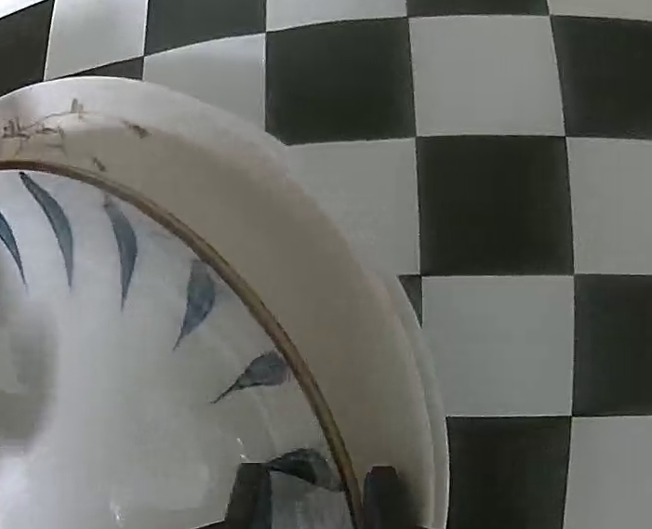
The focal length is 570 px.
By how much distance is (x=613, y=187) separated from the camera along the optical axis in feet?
0.513

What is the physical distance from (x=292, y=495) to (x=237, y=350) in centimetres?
3.9

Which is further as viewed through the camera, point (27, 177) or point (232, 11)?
point (232, 11)

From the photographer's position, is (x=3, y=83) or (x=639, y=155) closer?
(x=639, y=155)

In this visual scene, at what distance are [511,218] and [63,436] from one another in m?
0.149

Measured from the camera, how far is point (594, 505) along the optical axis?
15.2cm

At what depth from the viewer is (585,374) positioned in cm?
15.6

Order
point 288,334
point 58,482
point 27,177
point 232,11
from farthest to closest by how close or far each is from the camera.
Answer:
1. point 232,11
2. point 58,482
3. point 27,177
4. point 288,334

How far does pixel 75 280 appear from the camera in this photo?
154 millimetres

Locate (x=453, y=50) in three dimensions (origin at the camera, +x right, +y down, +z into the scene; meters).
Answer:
(0.039, -0.066, 0.168)

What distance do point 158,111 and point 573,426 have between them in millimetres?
142

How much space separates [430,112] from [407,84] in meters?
0.011

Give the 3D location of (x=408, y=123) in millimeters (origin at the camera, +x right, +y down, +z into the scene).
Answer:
(25, -43, 170)

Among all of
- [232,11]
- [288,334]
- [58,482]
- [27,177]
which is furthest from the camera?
[232,11]

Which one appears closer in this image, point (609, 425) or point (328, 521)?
point (328, 521)

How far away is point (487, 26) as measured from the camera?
0.545 feet

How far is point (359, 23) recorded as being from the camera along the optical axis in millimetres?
175

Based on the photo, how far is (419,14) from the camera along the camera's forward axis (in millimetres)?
171

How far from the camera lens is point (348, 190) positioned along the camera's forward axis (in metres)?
0.173

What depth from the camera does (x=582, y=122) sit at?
0.159 meters

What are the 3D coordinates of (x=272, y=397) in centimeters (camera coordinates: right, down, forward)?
(-1.3, 3.2, 13.7)

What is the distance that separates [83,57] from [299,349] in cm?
15.4
